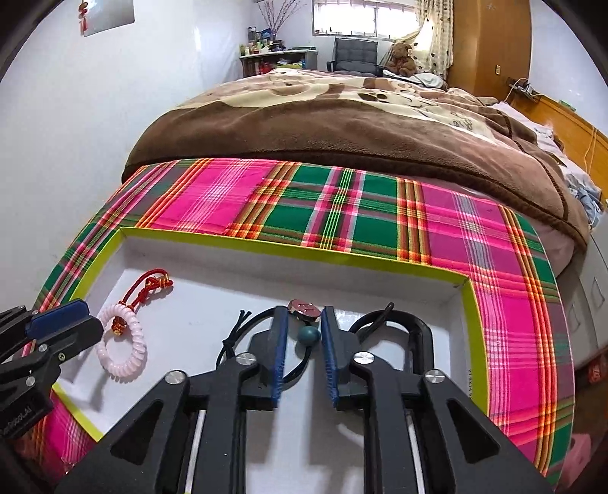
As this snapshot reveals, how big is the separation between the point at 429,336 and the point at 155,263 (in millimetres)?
211

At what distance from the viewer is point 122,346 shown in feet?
0.412

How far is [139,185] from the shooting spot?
0.267m

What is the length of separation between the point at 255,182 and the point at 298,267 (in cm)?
14.3

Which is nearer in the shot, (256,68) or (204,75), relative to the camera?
(204,75)

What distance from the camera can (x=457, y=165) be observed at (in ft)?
1.424

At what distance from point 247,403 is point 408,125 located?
711mm

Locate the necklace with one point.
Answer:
(243, 334)

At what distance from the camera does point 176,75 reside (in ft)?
3.879

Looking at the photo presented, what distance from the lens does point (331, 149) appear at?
50.7cm

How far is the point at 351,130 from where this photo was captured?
20.14 inches

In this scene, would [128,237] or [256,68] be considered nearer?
[128,237]

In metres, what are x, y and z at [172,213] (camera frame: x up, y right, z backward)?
(0.046, -0.141, -0.225)

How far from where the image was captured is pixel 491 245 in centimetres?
17.6

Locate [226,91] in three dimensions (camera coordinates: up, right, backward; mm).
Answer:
(648, -298, -723)

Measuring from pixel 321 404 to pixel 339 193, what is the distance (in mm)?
189

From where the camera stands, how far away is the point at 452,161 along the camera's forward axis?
1.438 ft

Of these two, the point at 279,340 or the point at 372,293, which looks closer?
the point at 279,340
